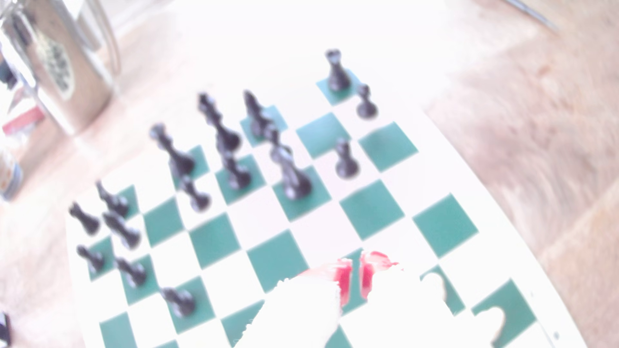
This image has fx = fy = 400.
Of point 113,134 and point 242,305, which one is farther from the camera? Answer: I'd go with point 113,134.
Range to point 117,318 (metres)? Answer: The depth is 0.254m.
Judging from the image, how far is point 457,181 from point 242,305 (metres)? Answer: It's about 0.173m.
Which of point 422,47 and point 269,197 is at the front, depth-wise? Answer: Point 269,197 is the nearer one.
